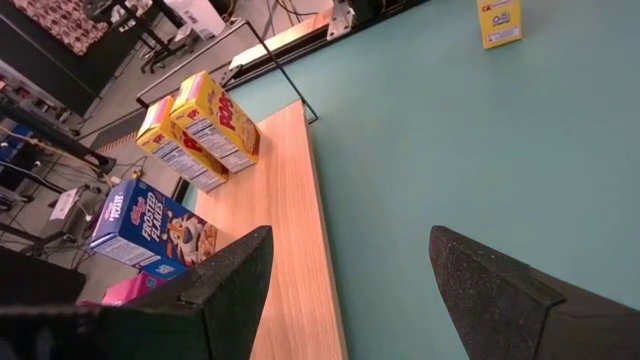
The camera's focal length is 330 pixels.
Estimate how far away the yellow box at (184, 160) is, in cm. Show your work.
Actual size ≈ 13.2 cm
Edges: (147, 111), (207, 191)
Size in pixels = √((207 - 147)² + (191 - 111)²) = 100 px
Distance = focal length · actual size / size in pixels = 330 · 13.2 / 100 = 43.6 cm
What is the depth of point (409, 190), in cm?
35.4
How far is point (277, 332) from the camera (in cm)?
29.0
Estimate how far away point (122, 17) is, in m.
4.023
